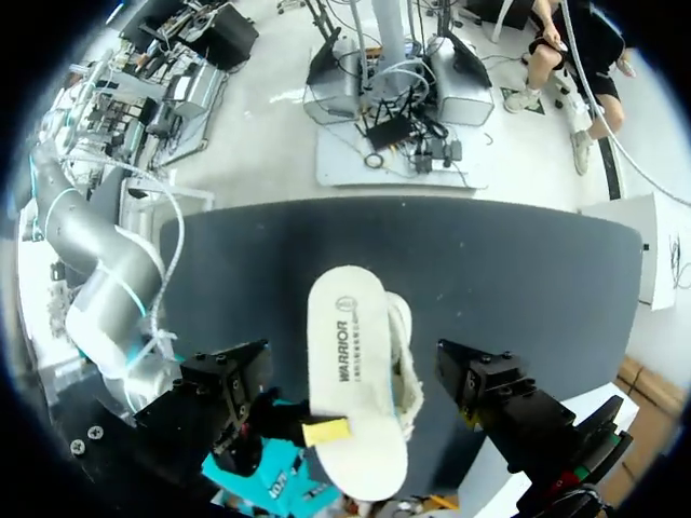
From where the camera is, is the insole near 348,367 the more distant one compared to the point at 526,281? (Y/N) N
how far is it the insole near 348,367 to the point at 493,395
Answer in cm. Answer in a sentence. I get 13.2 cm.
Please report the distance between the lens and the point at 493,395. Answer in cm. Tell me briefly. Estimated at 5.6 cm.
Tell me how far it is between the point at 306,353 and the point at 447,277. Answer in cm. Tell me briefly. ~25.3 cm
checking depth order, the point at 256,107 or the point at 447,277 nearer the camera? Tell me briefly. Looks like the point at 447,277.
